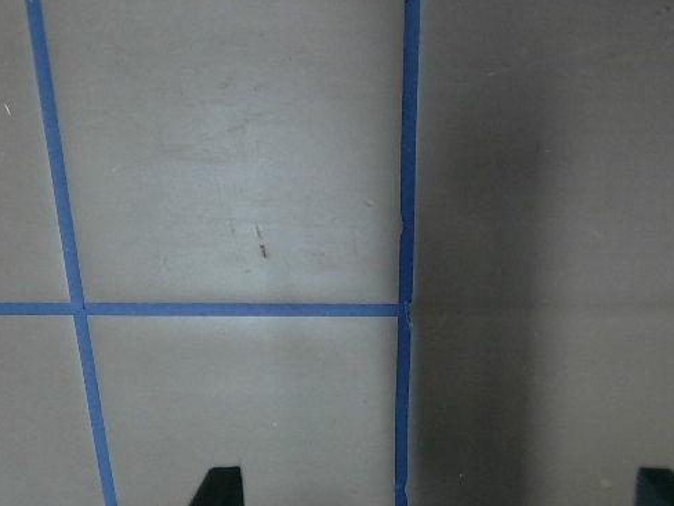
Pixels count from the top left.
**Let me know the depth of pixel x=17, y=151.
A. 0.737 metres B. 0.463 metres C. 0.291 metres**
B.

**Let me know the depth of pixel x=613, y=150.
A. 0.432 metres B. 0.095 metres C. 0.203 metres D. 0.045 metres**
A.

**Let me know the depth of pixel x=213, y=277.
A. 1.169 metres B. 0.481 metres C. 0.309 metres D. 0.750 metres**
B.

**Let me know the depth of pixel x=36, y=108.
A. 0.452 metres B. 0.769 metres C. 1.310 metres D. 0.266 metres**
A.

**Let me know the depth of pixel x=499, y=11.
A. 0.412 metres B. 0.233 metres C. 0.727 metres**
A.

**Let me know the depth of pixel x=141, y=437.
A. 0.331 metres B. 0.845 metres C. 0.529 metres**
C.

